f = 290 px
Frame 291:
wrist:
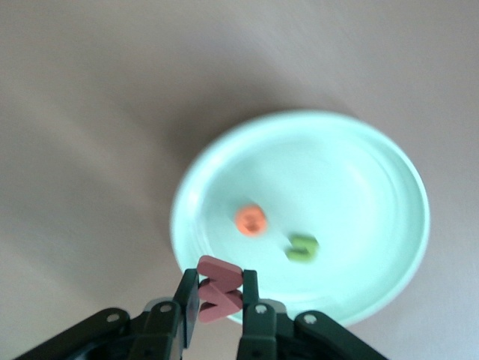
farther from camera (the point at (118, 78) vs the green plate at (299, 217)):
The green plate at (299, 217).
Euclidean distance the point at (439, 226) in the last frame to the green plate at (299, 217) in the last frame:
12cm.
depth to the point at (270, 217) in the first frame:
25cm.
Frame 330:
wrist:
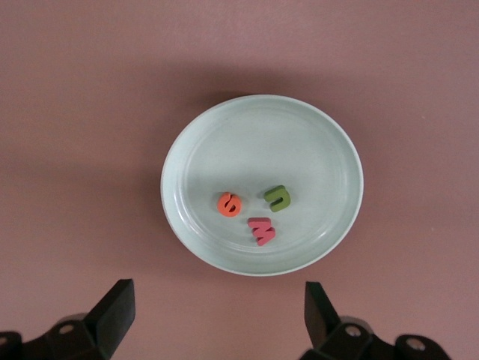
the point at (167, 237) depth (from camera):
34cm.
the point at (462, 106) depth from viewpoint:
27cm.
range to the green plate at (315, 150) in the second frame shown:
29cm.
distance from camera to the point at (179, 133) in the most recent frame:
29cm.
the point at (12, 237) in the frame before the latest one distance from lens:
27cm.
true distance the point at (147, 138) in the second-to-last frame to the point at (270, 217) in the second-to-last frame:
12cm.
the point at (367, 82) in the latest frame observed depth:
26cm.
